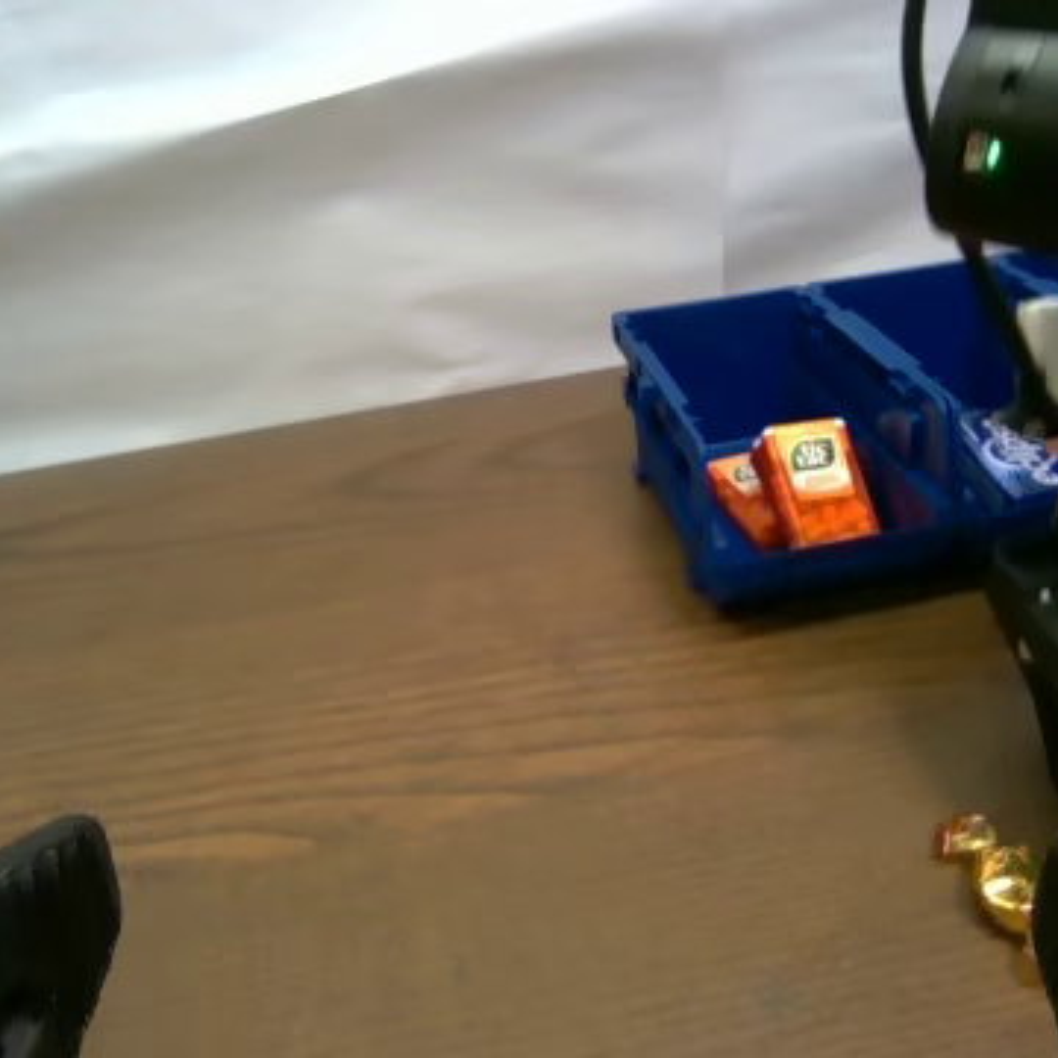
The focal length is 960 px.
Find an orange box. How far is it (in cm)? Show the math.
Location: (806, 465)
Endpoints: (792, 425), (834, 538)
Apparent size = sqrt((834 - 792)^2 + (538 - 425)^2) = 121 px
Real size ≈ 5.2 cm
Distance = focal length * real size / apparent size = 960 * 5.2 / 121 = 41.3 cm
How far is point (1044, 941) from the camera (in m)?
0.090
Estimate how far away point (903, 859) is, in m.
0.286
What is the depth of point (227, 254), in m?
0.555
